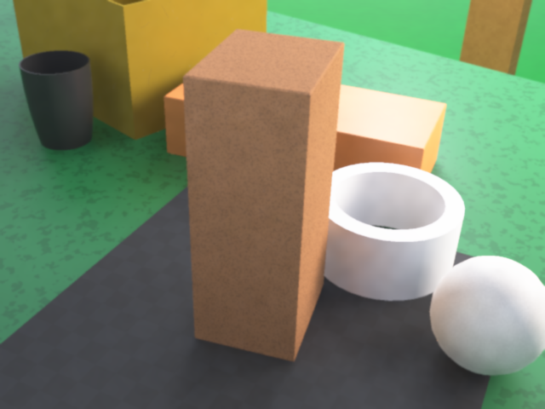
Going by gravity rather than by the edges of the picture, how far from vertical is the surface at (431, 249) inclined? approx. 0°
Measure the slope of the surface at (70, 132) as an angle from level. approx. 82°
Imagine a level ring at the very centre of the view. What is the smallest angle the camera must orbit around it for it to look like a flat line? approx. 32°
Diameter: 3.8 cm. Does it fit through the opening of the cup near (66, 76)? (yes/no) yes
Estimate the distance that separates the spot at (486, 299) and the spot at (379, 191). approx. 16.1 cm
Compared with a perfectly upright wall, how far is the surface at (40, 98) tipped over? approx. 3°
